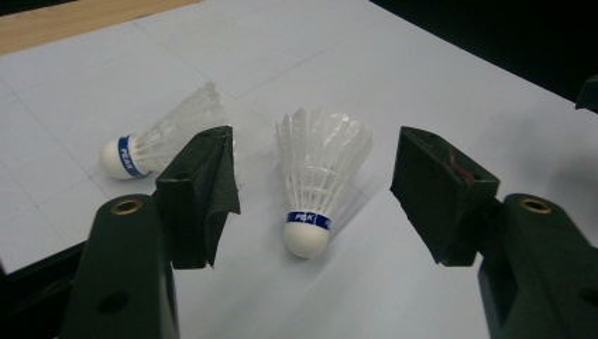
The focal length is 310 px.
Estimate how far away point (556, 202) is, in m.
0.239
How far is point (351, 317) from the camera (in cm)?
16.5
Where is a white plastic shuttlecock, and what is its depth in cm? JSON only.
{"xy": [140, 154], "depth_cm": 17.6}
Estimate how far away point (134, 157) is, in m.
0.175
